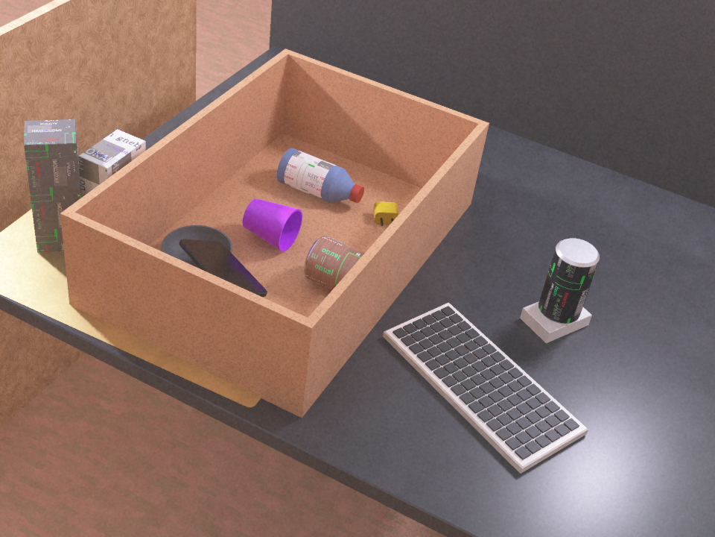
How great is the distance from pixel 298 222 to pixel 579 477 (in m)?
0.61

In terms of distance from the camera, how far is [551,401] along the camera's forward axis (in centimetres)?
142.1

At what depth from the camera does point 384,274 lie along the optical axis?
1.46 m

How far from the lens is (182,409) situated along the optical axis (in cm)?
227.9

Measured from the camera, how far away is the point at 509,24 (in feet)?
6.13

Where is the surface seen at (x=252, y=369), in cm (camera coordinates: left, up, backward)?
(14.3, -13.7, -136.2)

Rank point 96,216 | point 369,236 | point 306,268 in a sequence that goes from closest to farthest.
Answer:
point 96,216 → point 306,268 → point 369,236

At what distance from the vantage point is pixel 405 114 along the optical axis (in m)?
1.74

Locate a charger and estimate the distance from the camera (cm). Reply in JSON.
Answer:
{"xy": [385, 212], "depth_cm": 169.6}

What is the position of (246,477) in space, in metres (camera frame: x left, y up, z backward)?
(0.238, -0.449, -2.153)

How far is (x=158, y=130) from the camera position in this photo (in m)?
1.86

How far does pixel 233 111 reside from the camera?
5.529ft

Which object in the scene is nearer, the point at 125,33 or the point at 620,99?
the point at 620,99

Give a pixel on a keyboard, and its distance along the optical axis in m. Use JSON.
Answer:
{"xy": [485, 386], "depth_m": 1.429}

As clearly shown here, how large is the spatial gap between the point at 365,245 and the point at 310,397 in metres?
0.37

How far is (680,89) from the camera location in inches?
70.03

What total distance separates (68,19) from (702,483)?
1.35 m

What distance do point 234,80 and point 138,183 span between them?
0.59 meters

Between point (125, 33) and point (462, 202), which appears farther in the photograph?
point (125, 33)
